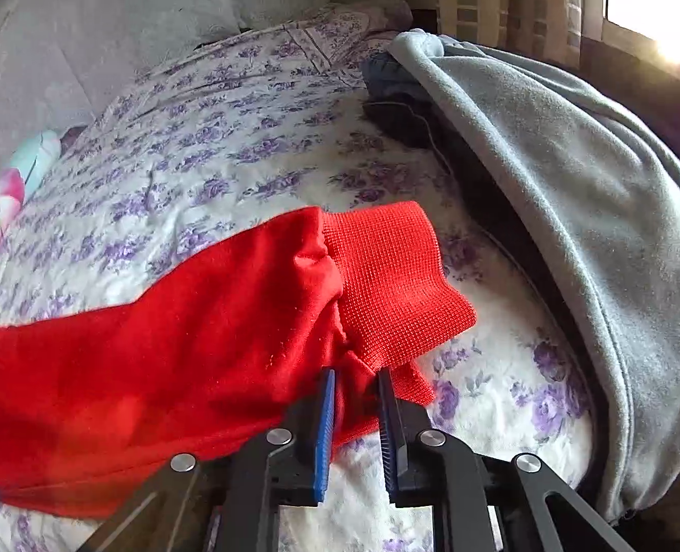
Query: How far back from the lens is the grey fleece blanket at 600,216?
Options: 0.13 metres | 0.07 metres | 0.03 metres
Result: 0.13 metres
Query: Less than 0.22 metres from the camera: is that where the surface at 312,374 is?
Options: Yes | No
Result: Yes
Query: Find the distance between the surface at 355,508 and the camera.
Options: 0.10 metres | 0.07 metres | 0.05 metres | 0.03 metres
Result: 0.10 metres
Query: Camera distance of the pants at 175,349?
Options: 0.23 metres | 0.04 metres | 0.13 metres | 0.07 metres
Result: 0.13 metres
